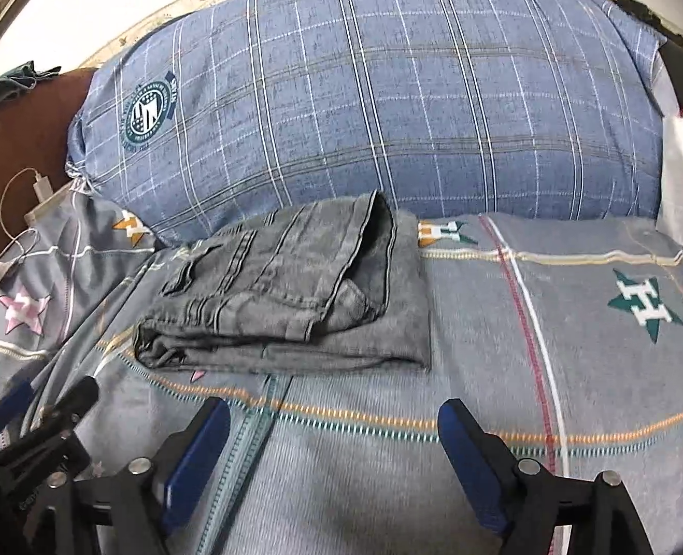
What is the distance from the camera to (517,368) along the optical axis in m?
0.20

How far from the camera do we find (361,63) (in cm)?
39.5

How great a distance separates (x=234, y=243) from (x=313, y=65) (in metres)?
0.32

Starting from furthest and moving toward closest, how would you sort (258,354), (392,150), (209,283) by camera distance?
(392,150) → (209,283) → (258,354)

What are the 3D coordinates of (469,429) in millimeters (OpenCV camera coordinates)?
(43, 49, 90)

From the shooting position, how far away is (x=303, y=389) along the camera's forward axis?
0.22 meters

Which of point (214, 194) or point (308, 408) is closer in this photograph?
point (308, 408)

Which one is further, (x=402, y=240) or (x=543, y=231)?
(x=543, y=231)

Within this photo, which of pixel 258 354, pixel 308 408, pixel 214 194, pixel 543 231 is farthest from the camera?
pixel 214 194

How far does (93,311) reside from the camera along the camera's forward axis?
14.45 inches

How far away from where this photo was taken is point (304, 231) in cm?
28.4

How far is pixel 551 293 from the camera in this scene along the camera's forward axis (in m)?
0.25

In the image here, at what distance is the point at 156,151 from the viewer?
476 millimetres

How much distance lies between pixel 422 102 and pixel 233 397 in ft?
1.43

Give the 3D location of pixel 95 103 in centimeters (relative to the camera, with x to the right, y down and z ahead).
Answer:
(-50.8, -39.0, 44.6)

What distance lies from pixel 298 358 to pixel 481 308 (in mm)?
158

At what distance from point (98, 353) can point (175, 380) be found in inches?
6.03

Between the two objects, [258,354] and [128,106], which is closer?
[258,354]

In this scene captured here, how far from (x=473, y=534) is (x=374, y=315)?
0.517ft

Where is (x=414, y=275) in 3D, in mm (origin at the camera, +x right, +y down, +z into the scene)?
(57, -2, 247)

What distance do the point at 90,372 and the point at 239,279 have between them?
0.22m

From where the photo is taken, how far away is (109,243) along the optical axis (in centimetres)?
45.9

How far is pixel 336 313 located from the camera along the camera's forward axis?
0.725 feet
